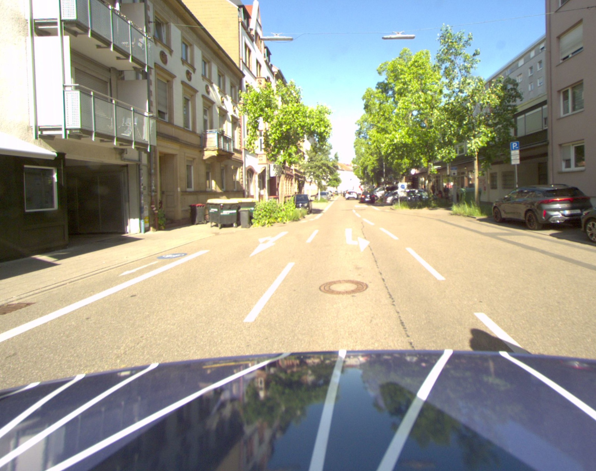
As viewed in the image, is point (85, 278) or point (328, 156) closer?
point (85, 278)

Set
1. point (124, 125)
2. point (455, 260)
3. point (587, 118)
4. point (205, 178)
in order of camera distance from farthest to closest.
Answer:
point (205, 178)
point (587, 118)
point (124, 125)
point (455, 260)

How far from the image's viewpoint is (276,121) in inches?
613

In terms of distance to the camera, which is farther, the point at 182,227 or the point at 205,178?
the point at 205,178

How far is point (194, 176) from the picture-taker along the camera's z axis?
17.9 m

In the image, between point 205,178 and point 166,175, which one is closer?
point 166,175

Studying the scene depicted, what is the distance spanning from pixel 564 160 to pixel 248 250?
1600 centimetres

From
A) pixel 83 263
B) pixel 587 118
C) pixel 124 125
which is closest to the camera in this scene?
pixel 83 263

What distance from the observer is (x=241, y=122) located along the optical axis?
24.8 metres

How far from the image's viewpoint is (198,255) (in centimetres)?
969

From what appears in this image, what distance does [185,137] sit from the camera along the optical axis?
16.6 meters

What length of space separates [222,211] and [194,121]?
20.3ft

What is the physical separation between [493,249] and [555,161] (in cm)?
1104

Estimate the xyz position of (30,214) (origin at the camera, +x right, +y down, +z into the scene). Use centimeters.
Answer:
(-691, -63, 939)

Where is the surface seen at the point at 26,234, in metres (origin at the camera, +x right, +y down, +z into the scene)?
(-6.84, -0.12, 9.24)

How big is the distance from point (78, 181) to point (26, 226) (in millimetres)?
4978

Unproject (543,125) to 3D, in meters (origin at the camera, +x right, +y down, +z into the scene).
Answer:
(16.16, -7.09, 17.75)

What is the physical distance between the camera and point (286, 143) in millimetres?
17145

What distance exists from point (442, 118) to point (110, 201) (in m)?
16.6

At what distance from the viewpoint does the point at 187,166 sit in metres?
17.4

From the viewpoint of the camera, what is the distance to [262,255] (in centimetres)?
894

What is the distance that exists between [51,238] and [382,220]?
1302 centimetres

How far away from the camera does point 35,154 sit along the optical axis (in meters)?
7.73
